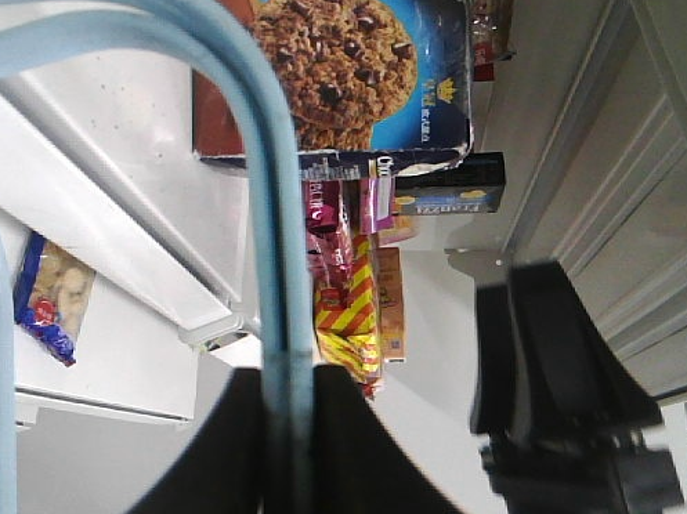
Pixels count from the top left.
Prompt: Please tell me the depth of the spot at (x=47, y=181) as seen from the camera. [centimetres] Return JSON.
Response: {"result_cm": 20.3}

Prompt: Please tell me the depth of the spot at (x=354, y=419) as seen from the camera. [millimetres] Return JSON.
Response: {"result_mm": 98}

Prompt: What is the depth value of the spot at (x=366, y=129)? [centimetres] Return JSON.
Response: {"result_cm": 29.8}

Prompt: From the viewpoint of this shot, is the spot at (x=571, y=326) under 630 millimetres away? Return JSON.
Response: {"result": true}

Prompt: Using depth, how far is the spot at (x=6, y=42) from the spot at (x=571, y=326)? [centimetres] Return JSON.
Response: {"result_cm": 23.6}

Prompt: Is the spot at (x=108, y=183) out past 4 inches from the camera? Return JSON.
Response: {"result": true}

